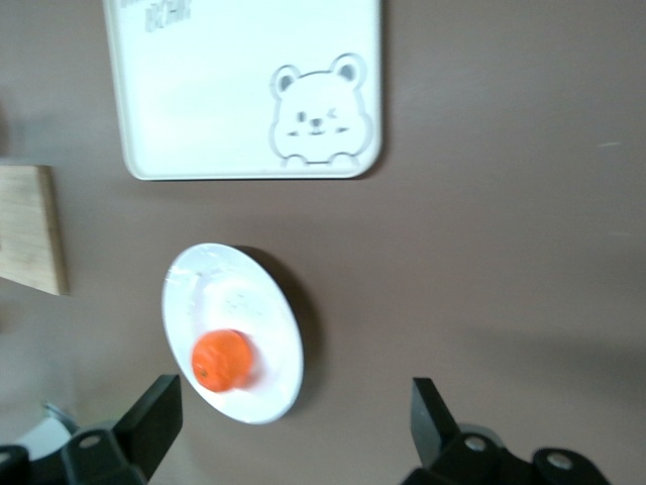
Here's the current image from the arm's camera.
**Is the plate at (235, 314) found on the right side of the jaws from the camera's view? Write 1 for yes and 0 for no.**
0

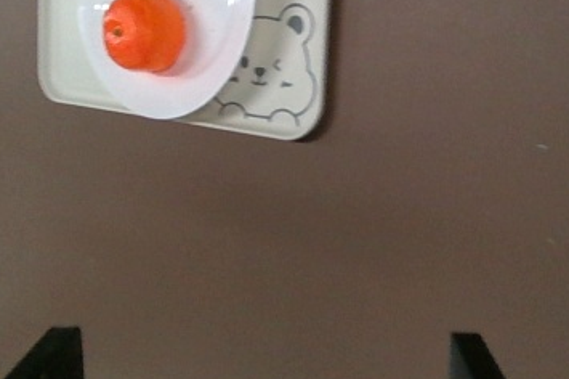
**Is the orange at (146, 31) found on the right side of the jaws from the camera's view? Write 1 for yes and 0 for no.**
0

